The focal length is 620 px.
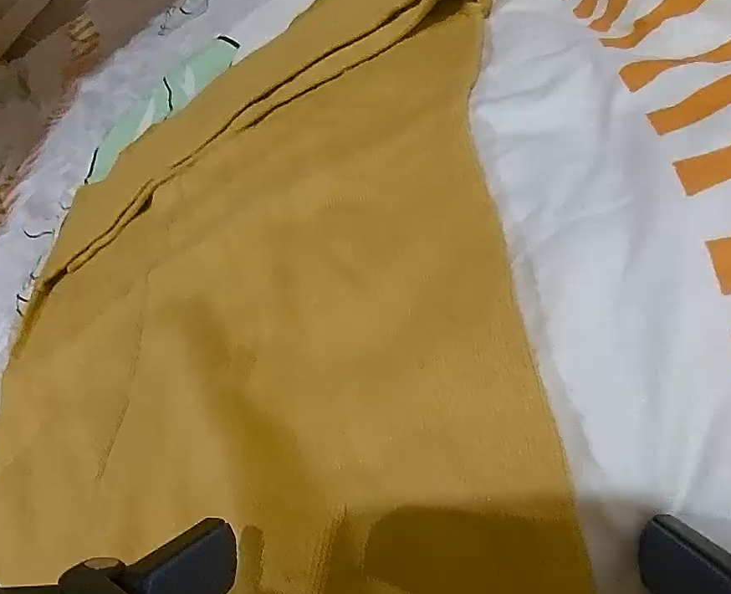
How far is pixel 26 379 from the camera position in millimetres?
358

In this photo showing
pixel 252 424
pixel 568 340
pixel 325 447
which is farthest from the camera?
pixel 252 424

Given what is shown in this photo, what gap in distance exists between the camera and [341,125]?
0.272m

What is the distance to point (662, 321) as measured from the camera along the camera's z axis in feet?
0.421

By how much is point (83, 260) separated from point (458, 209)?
318 millimetres

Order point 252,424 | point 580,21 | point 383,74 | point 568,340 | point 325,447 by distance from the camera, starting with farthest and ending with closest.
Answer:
point 383,74, point 580,21, point 252,424, point 325,447, point 568,340

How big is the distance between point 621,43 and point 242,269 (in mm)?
168

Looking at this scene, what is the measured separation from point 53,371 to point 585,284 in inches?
11.83

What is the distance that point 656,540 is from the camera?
0.097 m

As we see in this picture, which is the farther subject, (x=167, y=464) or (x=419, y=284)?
(x=167, y=464)

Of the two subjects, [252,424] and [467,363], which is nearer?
[467,363]

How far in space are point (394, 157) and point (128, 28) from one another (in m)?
0.978

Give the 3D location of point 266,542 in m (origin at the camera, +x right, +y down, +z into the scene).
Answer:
(-0.028, 0.065, 0.158)

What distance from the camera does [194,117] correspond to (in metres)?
0.425

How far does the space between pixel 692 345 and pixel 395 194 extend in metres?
0.120

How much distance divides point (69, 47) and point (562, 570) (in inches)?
50.58

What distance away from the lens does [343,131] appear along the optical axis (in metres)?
0.267

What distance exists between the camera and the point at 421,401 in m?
0.156

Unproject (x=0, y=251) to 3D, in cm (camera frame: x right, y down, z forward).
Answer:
(-42.8, -6.6, 64.1)

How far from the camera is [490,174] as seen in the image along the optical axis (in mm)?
198

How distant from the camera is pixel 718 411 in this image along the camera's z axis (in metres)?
0.110

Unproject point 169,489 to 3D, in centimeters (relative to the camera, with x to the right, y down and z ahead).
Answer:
(-6.7, 6.2, 19.5)

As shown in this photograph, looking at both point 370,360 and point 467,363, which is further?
point 370,360
